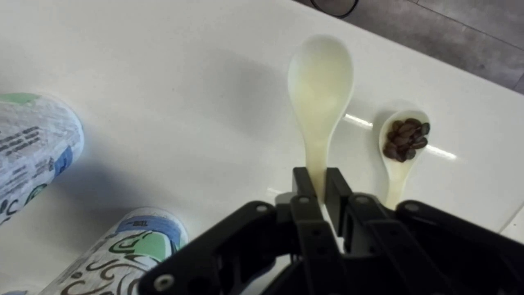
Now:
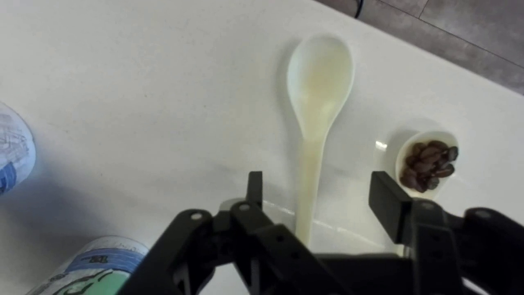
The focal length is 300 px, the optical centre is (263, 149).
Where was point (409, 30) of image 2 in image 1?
[408, 15]
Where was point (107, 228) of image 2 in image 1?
[143, 200]
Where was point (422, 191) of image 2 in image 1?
[402, 161]
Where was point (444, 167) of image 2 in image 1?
[419, 140]
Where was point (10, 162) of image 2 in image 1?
[68, 146]
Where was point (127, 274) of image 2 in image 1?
[165, 236]
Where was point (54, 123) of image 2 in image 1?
[99, 114]
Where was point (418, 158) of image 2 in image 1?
[397, 133]
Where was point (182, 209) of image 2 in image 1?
[205, 182]
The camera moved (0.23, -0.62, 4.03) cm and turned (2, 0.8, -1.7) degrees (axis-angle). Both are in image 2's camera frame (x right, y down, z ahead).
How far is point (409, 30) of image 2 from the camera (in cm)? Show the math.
Match in image 1: (408, 15)
Lens distortion: small
With the camera's turn undone = (408, 15) rotated by (-2, -0.8, 1.7) degrees = (404, 32)
Parallax in x = 404 - 409 = -5 px, too small to triangulate
Depth by eye: about 94.9 cm
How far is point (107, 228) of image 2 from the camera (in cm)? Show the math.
Match in image 1: (143, 200)
Lens distortion: small
With the camera's turn undone = (143, 200) rotated by (-2, -0.8, 1.7) degrees = (136, 207)
Parallax in x = 136 - 107 = 29 px
Pixels from centre = 136 - 263 = -127 px
Depth = (focal length * move right - pixels from centre * move ahead) / parallax = (300 * 0.23 - (-127) * 4.03) / 29 = (69 - (-511.81)) / 29 = 580.81 / 29 = 20.0 cm
